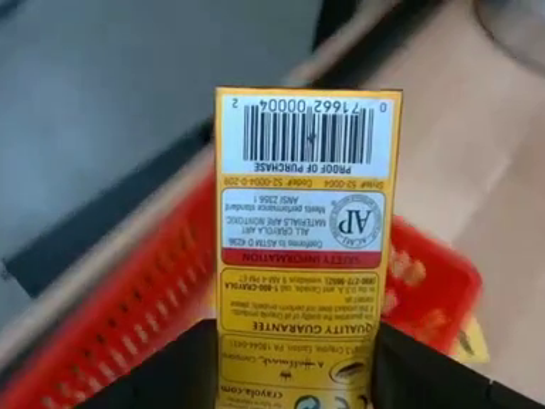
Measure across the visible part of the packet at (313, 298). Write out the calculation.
True span ≈ 3.5 cm
Edges: (216, 298), (385, 298)
Apparent span = 385 - 216 = 169 px
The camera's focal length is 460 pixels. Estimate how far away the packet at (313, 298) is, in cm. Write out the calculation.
Depth = focal length * true span / apparent span = 460 * 3.5 / 169 = 9.5 cm
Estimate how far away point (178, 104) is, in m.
1.31
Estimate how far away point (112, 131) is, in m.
1.25
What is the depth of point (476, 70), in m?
0.31
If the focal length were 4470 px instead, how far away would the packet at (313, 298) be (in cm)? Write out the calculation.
Depth = focal length * true span / apparent span = 4470 * 3.5 / 169 = 92.6 cm
